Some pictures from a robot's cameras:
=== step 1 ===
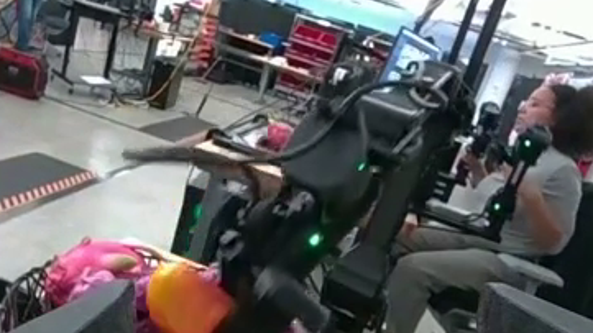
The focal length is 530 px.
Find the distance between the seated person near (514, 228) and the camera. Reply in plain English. It's about 1.93 meters away.
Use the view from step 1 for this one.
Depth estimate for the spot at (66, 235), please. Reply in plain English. Its depth is about 2.69 meters.
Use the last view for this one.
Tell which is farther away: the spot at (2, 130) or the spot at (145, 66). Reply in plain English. The spot at (145, 66), by depth.
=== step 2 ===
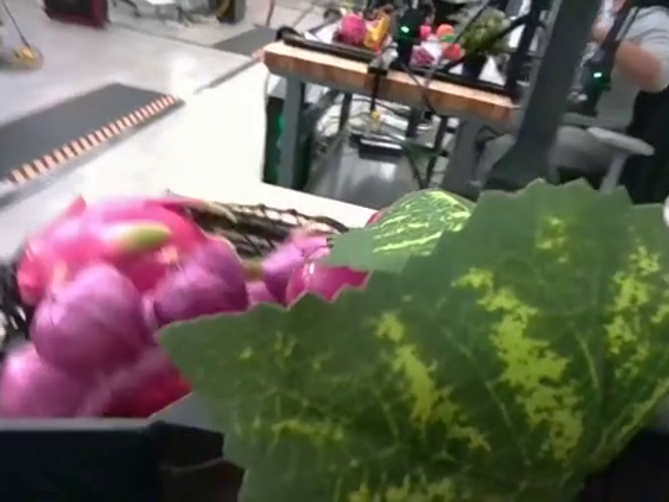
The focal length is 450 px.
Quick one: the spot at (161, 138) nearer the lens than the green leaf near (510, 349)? no
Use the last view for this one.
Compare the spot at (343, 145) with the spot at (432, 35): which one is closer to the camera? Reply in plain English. That would be the spot at (432, 35).
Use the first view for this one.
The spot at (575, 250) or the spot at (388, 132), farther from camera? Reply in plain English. Looks like the spot at (575, 250).
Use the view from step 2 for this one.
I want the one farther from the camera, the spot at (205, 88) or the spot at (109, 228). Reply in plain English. The spot at (205, 88) is farther.
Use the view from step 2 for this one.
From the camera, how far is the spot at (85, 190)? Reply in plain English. The spot at (85, 190) sits about 2.19 meters away.
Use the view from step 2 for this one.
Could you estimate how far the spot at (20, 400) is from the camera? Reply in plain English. The depth is 0.22 meters.
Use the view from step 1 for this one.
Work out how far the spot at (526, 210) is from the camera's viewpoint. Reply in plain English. 1.88 meters from the camera.
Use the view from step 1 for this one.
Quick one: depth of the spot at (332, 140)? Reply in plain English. I'd estimate 0.44 meters.
